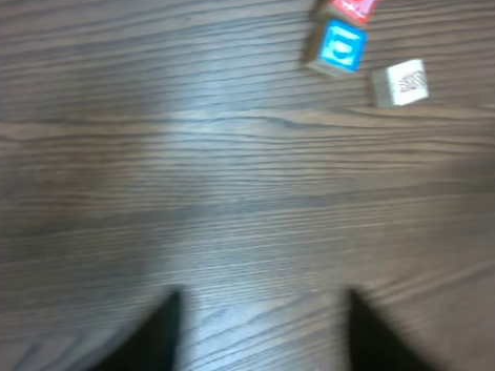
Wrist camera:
Hey, how wide's the green-print block at [403, 82]?
4.0 cm

Give the 3D distance separating the green-print block at [403, 82] and the blue-print block at [339, 47].
6.1 cm

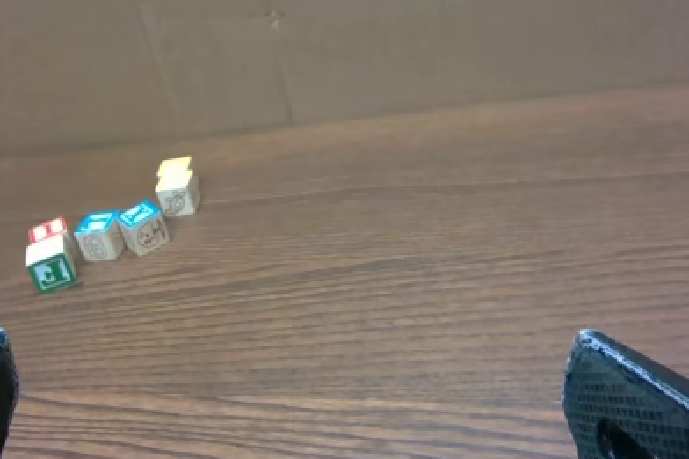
Hey, how wide's the yellow cube at [176, 173]?
3.9 cm

Give the 3D distance separating the yellow cube at [176, 173] and the green-print block at [50, 269].
13.8 cm

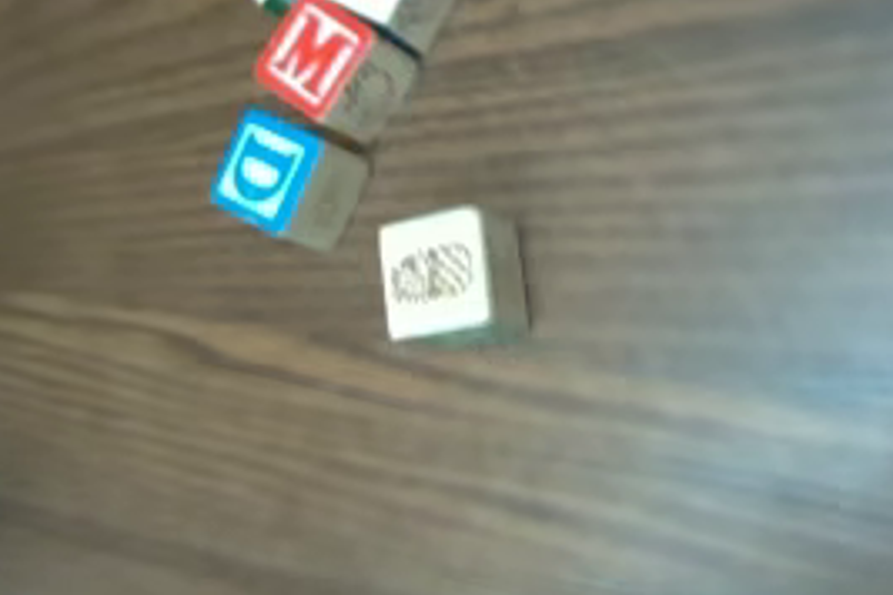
Hey, how wide's the blue-print block at [269, 172]?
4.2 cm

Give the 3D distance separating the green-print block at [453, 272] and the blue-print block at [269, 172].
6.7 cm

